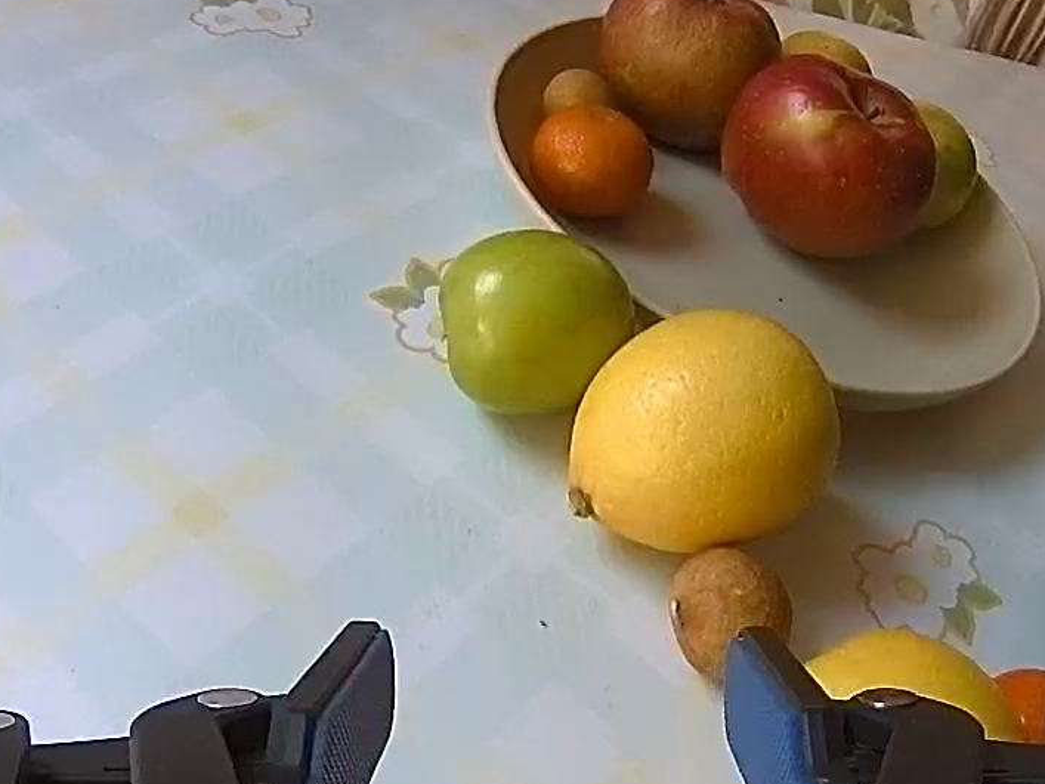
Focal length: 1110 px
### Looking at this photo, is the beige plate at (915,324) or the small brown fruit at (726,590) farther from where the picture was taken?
beige plate

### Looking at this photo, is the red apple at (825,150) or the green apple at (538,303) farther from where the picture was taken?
red apple

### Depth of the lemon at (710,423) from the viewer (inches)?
9.2

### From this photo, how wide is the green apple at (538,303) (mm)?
45

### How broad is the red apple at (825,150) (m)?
0.068

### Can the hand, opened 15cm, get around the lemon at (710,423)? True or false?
True

